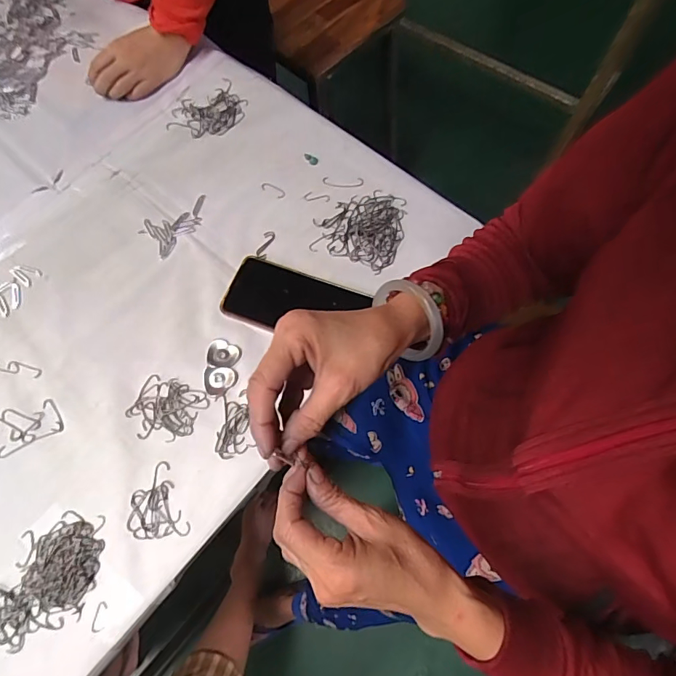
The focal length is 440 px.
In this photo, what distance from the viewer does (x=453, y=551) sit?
0.499m

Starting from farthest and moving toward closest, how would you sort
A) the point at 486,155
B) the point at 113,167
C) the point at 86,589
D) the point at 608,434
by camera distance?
the point at 486,155, the point at 113,167, the point at 86,589, the point at 608,434

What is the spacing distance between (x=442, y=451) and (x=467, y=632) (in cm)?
21.4

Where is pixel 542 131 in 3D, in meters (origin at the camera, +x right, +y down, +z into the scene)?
(0.676, -0.684, 1.461)

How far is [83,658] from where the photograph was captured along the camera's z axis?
39.3 centimetres

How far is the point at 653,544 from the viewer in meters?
0.236

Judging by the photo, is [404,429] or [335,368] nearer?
[335,368]

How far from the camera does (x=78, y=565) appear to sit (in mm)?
416

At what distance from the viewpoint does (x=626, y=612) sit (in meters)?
0.336

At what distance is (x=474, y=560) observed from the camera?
0.477m

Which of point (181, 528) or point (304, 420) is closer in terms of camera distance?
point (304, 420)

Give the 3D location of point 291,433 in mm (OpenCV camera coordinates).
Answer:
(-29, 58, 270)

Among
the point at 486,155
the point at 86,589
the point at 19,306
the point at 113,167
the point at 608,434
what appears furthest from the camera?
the point at 486,155

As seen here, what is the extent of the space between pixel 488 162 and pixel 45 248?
1370mm

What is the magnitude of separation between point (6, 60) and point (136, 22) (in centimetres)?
19.9

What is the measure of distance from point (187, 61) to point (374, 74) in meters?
0.718

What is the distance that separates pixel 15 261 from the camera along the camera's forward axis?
0.533 metres

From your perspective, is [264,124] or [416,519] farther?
[264,124]

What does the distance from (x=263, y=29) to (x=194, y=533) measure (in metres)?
0.869

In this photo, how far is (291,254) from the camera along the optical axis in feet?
1.719

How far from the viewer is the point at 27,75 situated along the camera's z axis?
62.4 cm

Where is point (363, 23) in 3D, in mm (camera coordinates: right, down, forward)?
(51, -621, 873)

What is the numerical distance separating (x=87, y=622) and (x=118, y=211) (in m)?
0.448
